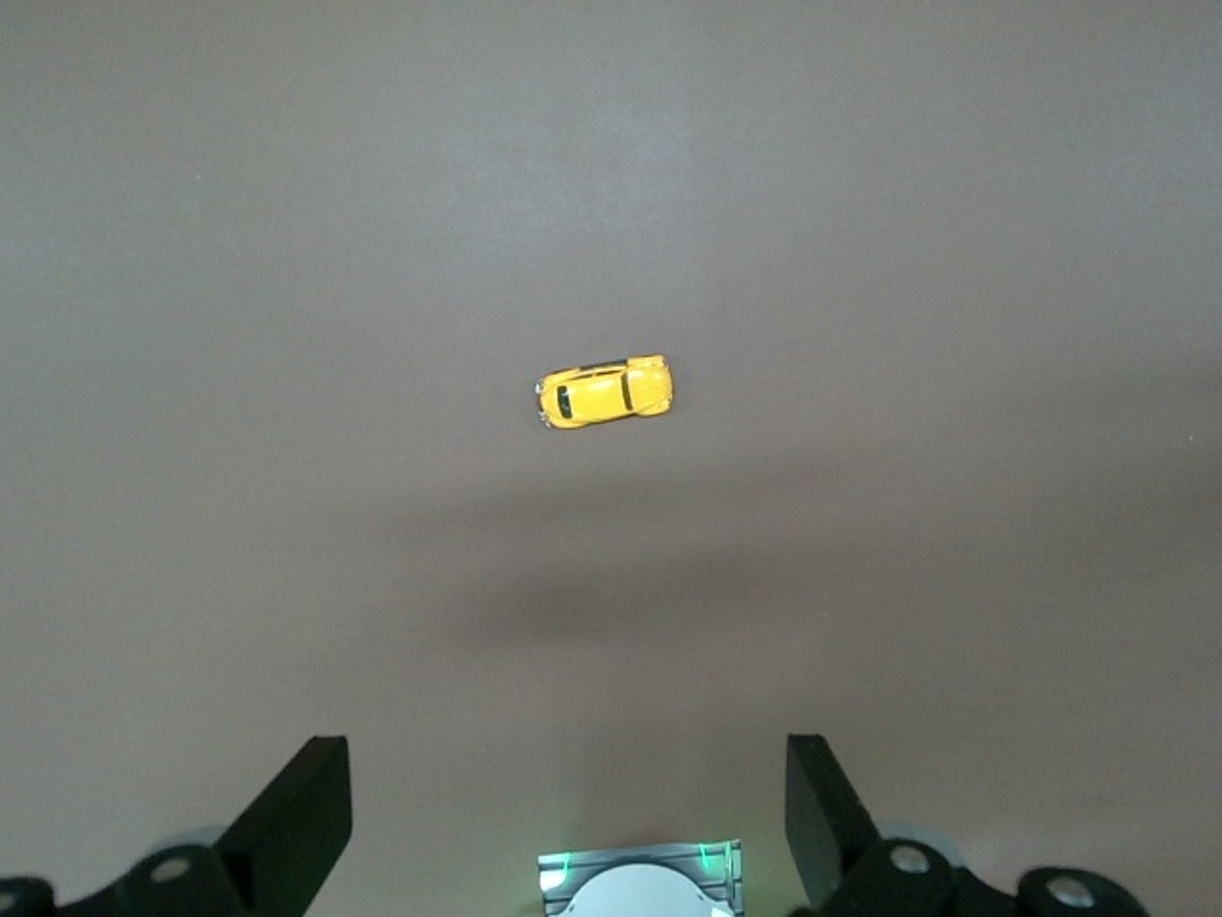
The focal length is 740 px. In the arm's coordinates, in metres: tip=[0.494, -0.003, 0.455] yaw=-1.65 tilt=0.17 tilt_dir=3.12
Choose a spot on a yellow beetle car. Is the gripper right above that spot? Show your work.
Yellow beetle car: pixel (600, 392)
Spot straight below the gripper: (597, 408)
Gap right in the image ≈ 0.002 m
Gap up in the image ≈ 0.012 m
Image right, in the arm's axes = (cos(yaw), sin(yaw)) = (cos(-1.65), sin(-1.65)) = (-0.079, -0.997)
Image up, in the arm's axes = (-sin(yaw), cos(yaw)) = (0.997, -0.079)
Move = gap right × image right + gap up × image up = 0.002 × (-0.079, -0.997) + 0.012 × (0.997, -0.079) = (0.012, -0.003) m
Target = tip + move = (0.494, -0.003) + (0.012, -0.003) = (0.506, -0.006) m
Length of the move = √(0.012² + (-0.003)²) = 0.012 m
Lined up (within 0.02 m)? 0.012 < 0.02, so yes
